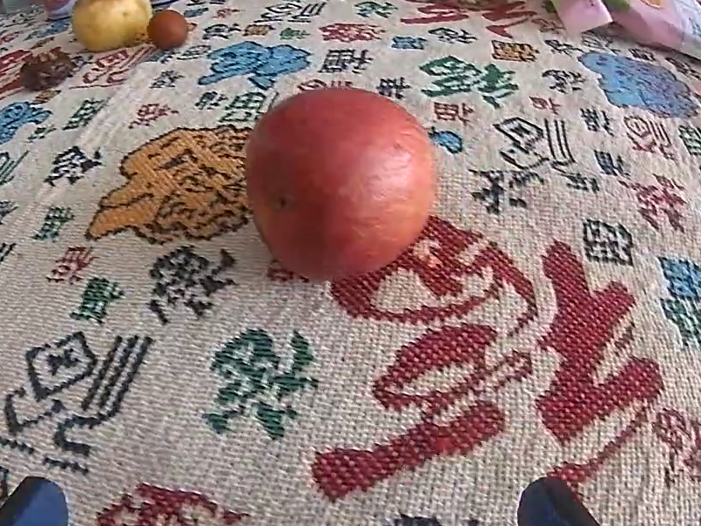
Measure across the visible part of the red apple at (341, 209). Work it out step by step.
Physical span ~ 6.2 cm
Opposite edges: (339, 87), (343, 279)
Apparent span = sqrt((343 - 339)**2 + (279 - 87)**2) = 192 px
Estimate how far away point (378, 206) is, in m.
0.152
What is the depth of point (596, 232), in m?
0.196
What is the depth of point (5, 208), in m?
0.252
